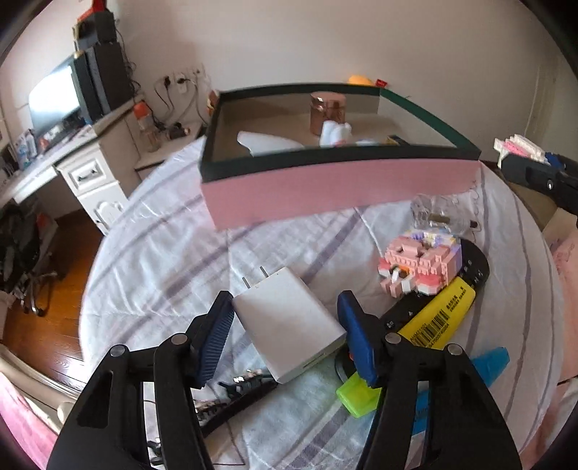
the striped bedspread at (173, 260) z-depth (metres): 0.15
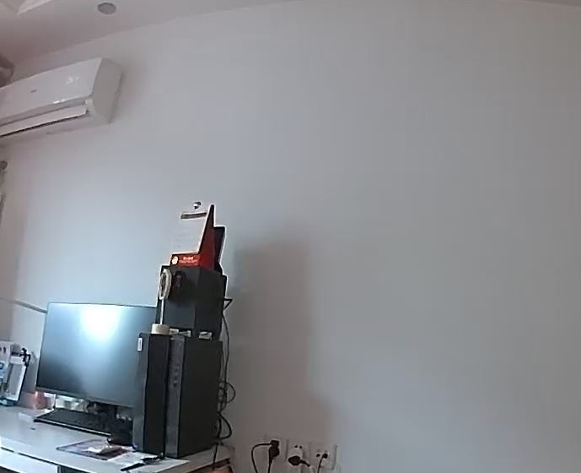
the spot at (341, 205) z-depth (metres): 1.80
